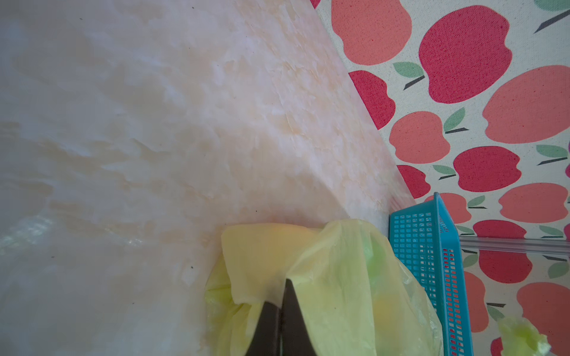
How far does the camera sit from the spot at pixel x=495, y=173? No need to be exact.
about 56 cm
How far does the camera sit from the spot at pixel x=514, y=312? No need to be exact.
about 63 cm
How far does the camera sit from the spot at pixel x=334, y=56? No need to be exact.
about 42 cm
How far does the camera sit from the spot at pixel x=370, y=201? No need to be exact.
about 44 cm
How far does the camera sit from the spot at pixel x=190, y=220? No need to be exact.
about 18 cm
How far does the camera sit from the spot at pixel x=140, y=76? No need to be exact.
about 17 cm
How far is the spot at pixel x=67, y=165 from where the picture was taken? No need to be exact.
about 13 cm
